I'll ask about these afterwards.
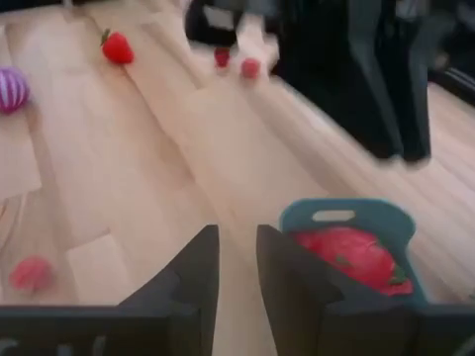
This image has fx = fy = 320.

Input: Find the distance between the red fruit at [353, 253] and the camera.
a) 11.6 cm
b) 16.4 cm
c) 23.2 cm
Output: c
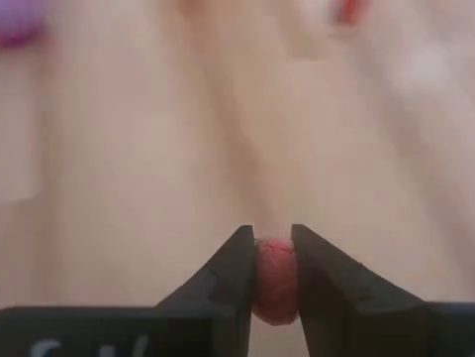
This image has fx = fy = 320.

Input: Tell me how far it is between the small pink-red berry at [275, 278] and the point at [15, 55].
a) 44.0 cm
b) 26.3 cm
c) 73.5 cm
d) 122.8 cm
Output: b
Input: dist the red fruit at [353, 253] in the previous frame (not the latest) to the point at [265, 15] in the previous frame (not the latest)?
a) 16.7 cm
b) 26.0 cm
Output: a
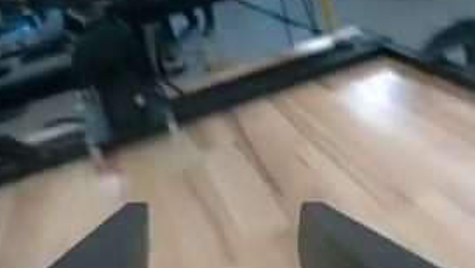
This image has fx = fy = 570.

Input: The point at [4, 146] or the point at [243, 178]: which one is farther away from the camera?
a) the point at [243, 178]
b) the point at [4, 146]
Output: b
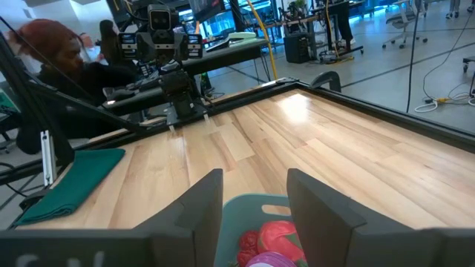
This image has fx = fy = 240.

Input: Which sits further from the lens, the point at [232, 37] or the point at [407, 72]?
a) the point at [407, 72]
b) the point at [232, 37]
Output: a
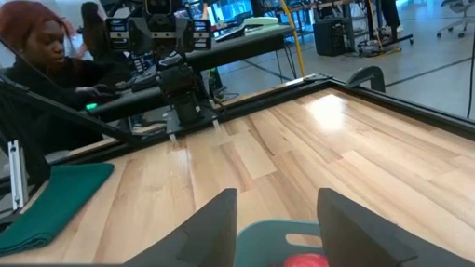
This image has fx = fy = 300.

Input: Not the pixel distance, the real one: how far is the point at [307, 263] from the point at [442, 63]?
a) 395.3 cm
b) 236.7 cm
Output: a
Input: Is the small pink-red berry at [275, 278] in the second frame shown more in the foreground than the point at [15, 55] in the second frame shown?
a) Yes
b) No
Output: a
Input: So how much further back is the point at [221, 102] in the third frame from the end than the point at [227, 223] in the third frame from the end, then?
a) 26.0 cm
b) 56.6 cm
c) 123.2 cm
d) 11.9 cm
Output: a
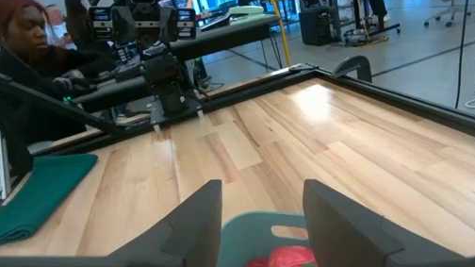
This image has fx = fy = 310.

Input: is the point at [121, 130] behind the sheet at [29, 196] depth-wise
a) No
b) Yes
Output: b
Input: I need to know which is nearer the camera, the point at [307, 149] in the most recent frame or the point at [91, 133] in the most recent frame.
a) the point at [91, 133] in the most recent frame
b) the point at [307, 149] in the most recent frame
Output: b
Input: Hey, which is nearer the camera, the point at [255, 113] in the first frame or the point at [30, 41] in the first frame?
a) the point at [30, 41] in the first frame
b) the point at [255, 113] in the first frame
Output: b
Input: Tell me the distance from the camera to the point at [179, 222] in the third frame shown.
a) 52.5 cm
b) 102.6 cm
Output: a
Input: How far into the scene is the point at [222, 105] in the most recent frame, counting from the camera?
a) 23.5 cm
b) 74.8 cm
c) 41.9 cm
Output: b
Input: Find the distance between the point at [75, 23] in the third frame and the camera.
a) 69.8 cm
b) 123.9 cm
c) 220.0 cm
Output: a
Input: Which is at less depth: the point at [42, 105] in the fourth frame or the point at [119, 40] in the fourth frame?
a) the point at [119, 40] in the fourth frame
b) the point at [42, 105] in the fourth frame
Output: a
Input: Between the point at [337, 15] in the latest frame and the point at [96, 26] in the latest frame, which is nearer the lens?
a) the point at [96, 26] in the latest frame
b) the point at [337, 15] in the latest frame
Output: a
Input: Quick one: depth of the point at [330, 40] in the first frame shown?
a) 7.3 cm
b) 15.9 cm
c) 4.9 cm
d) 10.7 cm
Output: b
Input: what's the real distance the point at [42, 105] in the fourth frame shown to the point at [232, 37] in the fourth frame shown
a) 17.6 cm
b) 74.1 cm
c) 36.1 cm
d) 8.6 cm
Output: b
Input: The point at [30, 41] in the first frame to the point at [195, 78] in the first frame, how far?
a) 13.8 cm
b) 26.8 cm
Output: b
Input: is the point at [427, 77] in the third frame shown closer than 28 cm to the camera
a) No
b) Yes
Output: a
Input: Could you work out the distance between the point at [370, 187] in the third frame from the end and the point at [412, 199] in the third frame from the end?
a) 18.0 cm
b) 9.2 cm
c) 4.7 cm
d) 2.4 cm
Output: c
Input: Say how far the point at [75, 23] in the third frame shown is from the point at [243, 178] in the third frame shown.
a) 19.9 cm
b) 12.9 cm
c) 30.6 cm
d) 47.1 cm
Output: c
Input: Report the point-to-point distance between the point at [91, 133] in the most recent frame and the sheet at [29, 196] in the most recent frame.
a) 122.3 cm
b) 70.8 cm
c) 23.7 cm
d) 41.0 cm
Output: c
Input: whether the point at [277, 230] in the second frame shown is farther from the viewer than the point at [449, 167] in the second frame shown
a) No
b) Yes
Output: a
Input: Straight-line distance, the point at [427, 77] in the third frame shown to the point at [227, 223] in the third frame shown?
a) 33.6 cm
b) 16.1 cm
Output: a
